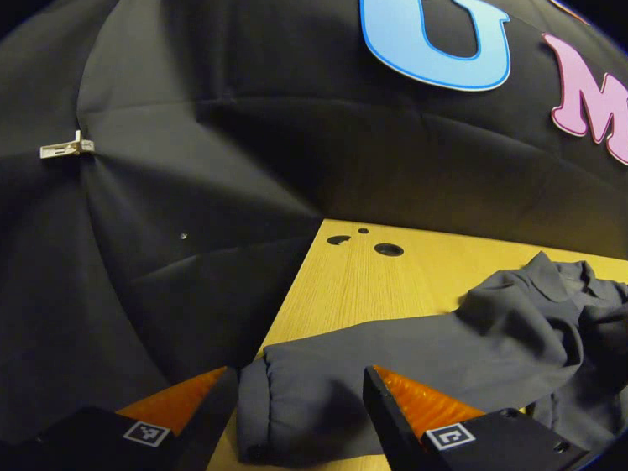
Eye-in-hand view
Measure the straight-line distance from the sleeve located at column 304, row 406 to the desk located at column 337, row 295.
From the sleeve located at column 304, row 406 to the desk located at column 337, row 295 it is 19.2 centimeters.
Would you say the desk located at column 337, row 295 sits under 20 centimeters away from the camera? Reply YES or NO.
NO
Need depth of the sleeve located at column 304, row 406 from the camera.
Seen from the camera, the sleeve located at column 304, row 406 lies at a depth of 15.2 centimeters.
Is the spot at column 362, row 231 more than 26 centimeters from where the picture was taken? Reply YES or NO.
YES
